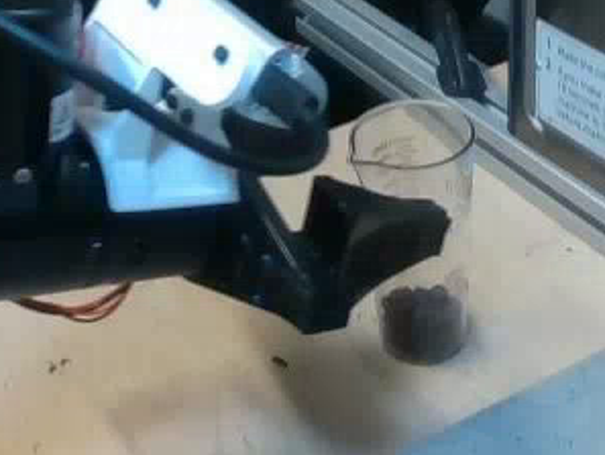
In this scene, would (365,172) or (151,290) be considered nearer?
(365,172)

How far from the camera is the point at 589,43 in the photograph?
259mm

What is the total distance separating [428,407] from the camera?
0.543 meters

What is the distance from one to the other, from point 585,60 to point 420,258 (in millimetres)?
223

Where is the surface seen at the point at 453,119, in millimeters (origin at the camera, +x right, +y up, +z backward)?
(64, 46, -530)

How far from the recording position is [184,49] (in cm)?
38.5

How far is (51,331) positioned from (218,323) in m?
0.083

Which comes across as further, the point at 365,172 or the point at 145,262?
the point at 365,172

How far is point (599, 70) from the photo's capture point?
26.0 centimetres

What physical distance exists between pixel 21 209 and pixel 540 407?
209mm

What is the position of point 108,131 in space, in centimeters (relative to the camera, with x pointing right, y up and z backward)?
(-6.2, 3.1, -40.0)

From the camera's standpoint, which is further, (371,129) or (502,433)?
(371,129)

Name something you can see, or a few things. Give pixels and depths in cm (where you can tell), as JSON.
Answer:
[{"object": "beans", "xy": [426, 317], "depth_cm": 54.8}, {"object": "measuring glass", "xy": [414, 164]}]

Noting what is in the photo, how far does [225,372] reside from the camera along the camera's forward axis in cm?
57.4

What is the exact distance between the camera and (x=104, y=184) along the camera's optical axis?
40.1 cm

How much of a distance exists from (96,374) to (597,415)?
0.784 feet

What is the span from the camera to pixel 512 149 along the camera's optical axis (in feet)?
2.136

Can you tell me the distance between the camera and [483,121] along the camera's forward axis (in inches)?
26.39
